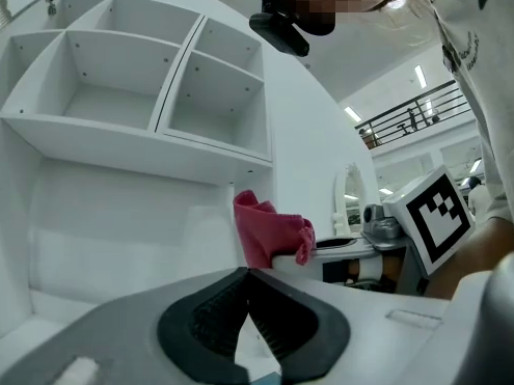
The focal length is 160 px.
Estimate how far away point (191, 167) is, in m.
0.400
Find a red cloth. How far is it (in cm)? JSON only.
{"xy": [267, 234], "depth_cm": 15.3}
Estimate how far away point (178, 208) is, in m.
0.480
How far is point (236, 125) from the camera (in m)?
0.619
